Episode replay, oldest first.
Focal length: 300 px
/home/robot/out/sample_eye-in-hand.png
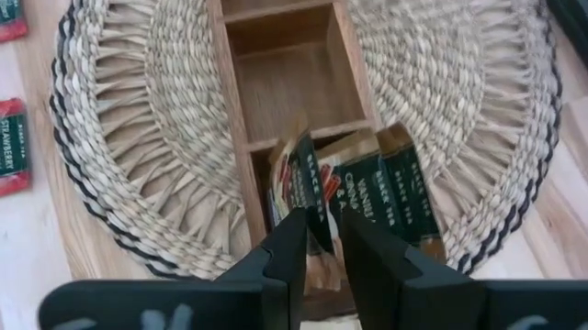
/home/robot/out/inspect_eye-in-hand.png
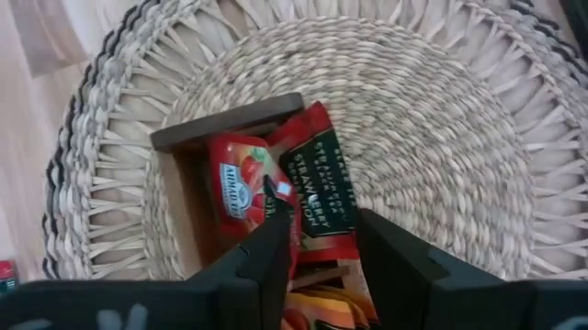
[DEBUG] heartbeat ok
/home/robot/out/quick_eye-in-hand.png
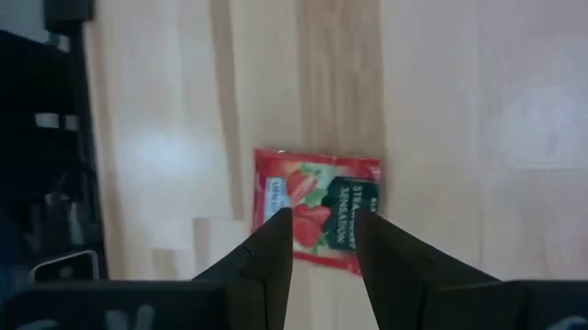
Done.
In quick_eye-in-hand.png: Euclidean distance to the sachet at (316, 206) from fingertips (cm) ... 5.5
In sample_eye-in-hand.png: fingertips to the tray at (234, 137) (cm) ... 7.0
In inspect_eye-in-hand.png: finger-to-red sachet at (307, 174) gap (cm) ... 2.3
